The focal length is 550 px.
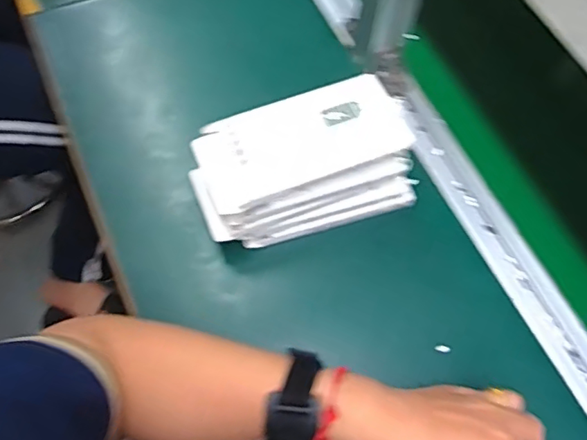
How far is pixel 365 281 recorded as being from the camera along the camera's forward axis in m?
0.52

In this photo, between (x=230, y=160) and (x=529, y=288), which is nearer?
(x=230, y=160)

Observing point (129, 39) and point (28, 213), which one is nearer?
point (129, 39)

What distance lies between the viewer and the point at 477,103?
25.90 inches

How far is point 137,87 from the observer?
0.59 metres

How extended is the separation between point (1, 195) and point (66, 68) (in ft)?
2.33

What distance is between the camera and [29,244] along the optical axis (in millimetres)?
1156

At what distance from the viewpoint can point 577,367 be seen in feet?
1.51

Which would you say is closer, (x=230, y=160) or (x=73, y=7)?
(x=230, y=160)

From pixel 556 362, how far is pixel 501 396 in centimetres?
10.2

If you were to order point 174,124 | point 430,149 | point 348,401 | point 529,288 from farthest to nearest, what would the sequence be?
point 174,124 > point 430,149 > point 529,288 > point 348,401

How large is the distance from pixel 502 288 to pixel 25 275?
3.319ft

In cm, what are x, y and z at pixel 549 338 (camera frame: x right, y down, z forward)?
(21.9, 10.1, 47.1)

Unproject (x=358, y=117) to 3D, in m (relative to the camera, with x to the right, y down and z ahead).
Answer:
(0.052, -0.082, 0.445)

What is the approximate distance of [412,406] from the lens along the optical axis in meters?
0.36

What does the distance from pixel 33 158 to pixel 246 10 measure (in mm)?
487

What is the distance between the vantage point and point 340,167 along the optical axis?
16.85 inches

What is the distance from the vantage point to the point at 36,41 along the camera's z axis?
55.7cm

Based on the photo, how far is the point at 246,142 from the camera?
43.1 cm

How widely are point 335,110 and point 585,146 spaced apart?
303 millimetres

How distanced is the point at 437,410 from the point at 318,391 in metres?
0.08

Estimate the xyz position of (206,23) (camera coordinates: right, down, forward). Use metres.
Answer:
(-0.098, -0.221, 0.621)

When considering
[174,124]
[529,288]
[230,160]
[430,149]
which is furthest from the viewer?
[174,124]
